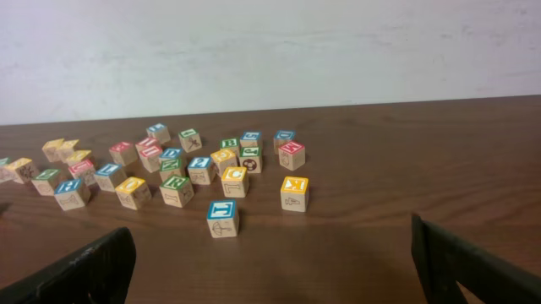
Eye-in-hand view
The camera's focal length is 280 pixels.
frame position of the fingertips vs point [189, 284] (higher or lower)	higher
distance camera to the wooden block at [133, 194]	14.2 inches
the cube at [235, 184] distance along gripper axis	9.5 inches
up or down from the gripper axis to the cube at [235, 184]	down
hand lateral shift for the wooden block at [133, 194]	left 7.0 inches
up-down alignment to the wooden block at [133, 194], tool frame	down 5.2 inches
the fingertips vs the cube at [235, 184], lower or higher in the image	lower
